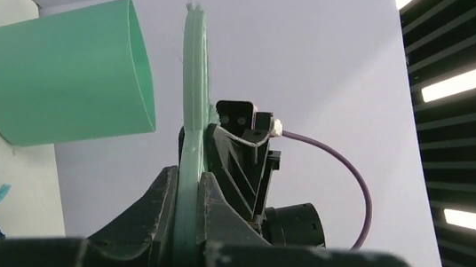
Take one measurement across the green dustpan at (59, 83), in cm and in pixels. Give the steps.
Actual size ≈ 20.9 cm
Edges: (45, 17), (72, 140)
Size in the image = √((72 - 45)² + (140 - 17)²) = 126 px
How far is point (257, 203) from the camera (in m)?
0.29
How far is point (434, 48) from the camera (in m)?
2.40
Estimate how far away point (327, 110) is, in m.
0.86
